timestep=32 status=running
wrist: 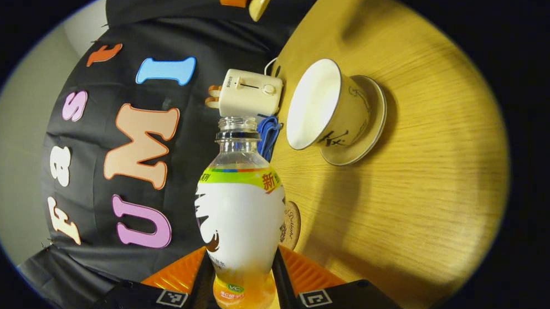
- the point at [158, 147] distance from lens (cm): 58.4
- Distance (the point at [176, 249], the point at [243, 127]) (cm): 75.3
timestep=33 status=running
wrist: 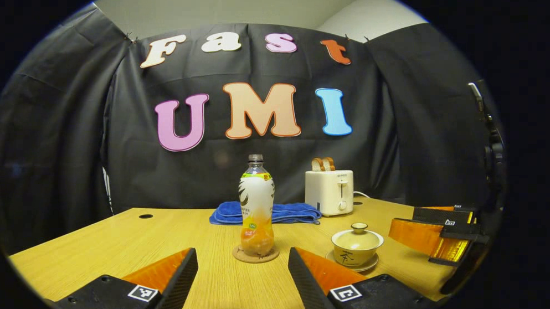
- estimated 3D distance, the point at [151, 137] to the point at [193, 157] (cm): 23.8
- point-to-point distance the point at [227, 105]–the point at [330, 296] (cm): 82.4
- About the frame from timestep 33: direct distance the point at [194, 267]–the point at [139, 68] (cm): 110.1
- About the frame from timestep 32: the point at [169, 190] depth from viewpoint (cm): 58.4
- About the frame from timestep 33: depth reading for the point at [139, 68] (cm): 66.5
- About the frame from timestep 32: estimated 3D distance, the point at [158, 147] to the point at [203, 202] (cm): 65.2
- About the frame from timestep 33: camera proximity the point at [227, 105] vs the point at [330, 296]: point at [330, 296]
